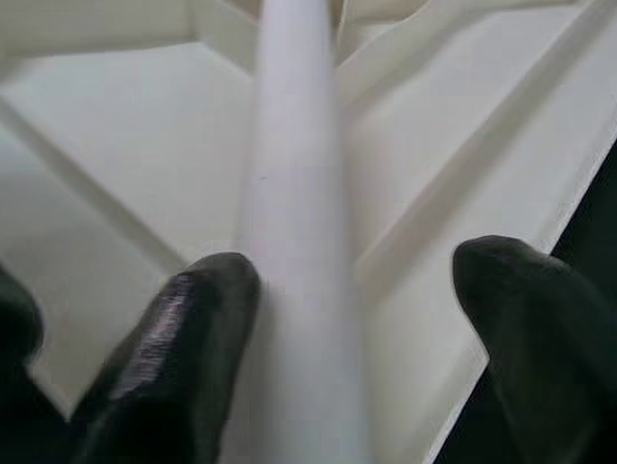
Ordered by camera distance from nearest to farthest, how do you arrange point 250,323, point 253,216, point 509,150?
point 250,323 → point 253,216 → point 509,150

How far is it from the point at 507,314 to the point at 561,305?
0.53 inches

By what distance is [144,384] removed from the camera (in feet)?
0.191

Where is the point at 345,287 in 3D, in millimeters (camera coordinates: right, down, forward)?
(9, 14, 113)

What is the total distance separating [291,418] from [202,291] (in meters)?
0.035

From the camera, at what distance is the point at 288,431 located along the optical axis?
0.088 metres

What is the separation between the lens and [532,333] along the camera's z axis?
0.224 ft

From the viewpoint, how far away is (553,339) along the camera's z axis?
0.063 m

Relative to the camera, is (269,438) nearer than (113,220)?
Yes

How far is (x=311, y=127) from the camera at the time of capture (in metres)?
0.138

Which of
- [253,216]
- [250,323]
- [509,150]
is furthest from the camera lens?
[509,150]

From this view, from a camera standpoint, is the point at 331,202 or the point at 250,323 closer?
the point at 250,323

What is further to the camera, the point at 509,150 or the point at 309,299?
the point at 509,150

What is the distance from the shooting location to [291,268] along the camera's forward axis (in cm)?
11.0

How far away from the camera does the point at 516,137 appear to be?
0.610ft

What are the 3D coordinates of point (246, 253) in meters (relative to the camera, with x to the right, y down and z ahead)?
(-0.015, 0.005, 0.115)

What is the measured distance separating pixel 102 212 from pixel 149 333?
0.305 ft

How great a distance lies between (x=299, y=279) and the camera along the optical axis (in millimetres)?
109

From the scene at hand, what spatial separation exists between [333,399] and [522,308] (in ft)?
0.140

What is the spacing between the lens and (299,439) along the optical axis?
0.087 metres

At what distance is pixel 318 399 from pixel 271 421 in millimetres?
10

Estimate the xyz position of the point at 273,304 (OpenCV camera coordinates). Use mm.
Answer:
(-8, 16, 104)
